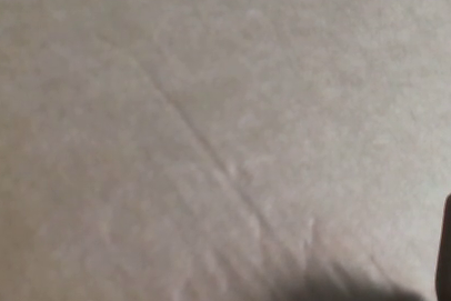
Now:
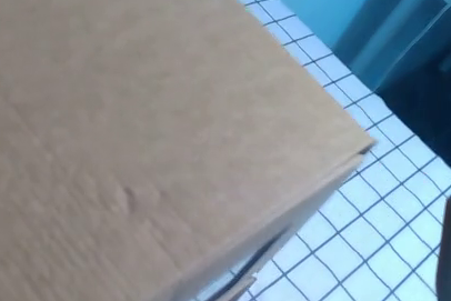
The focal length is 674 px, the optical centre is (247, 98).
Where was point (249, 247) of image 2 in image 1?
out of view
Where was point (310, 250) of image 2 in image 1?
hidden
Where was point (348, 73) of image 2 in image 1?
hidden
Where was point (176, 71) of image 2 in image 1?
[418, 49]
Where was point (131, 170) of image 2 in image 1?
[406, 262]
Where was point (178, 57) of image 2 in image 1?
[415, 22]
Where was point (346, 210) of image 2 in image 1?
hidden
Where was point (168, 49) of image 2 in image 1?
[397, 6]
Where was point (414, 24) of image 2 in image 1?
out of view
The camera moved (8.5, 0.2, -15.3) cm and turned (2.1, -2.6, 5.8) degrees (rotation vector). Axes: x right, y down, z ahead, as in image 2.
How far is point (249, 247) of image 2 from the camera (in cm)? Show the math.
In image 1: out of view, so can't triangulate
Depth by eye ≈ 29.9 cm
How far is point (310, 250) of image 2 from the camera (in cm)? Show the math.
In image 1: hidden, so can't triangulate
Depth by eye ≈ 65.7 cm
